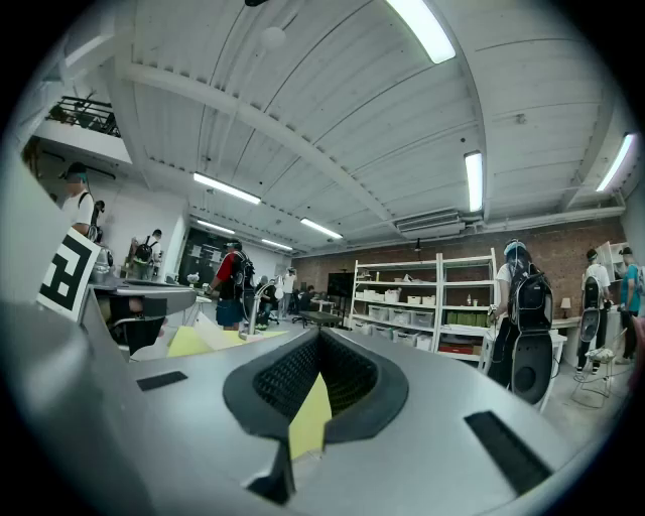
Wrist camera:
Q1. Give the depth of the cloth at [192, 342] relative to the camera. Round it.
A1. 0.5 meters

Q2. By what amount is the surface at [428, 165] deeper than the surface at [418, 138]? Round it.
A2. 0.3 meters

Q3. Could you estimate how far the surface at [369, 122] is from the camera? Round it.
A3. 1.3 meters

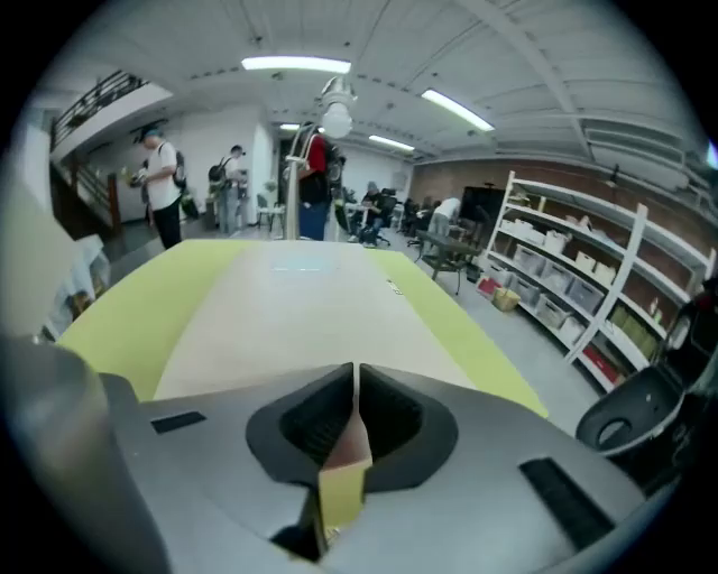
Q4. Give the depth of the surface at [265, 232] relative to the camera. Round it.
A4. 3.2 meters

Q5. By what amount is the surface at [448, 156] deeper than the surface at [215, 227]? Round it.
A5. 0.7 meters

Q6. Could you estimate how far the surface at [366, 234] is from the camera? Round it.
A6. 3.0 meters

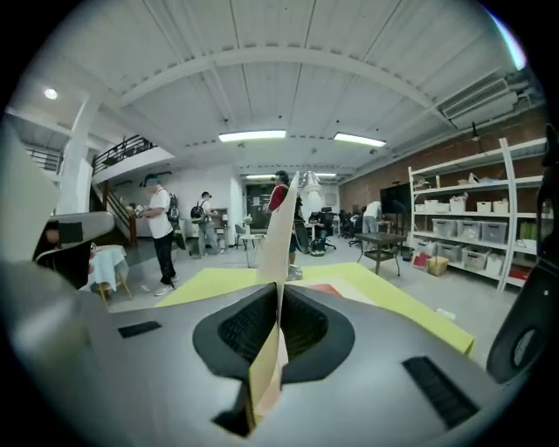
Q7. Give the depth of the surface at [323, 237] relative to the camera. Round it.
A7. 3.1 meters

Q8. By what amount is the surface at [395, 170] deeper than the surface at [196, 292]? Round it.
A8. 2.6 meters

Q9. Could you estimate how far the surface at [206, 182] is from the camera? Round it.
A9. 4.0 meters

